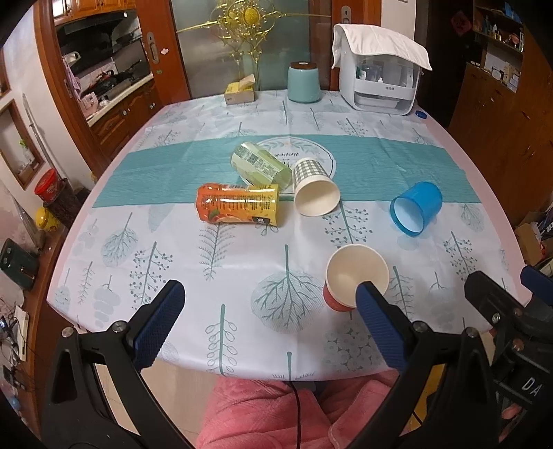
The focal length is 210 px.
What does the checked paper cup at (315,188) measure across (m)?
0.067 m
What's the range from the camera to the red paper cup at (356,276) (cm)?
26.0 cm
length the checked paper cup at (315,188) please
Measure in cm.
9.7 cm
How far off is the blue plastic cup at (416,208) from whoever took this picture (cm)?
27.3 cm
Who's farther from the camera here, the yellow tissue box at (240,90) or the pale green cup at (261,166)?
the yellow tissue box
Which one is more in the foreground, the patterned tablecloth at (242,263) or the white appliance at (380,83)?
the patterned tablecloth
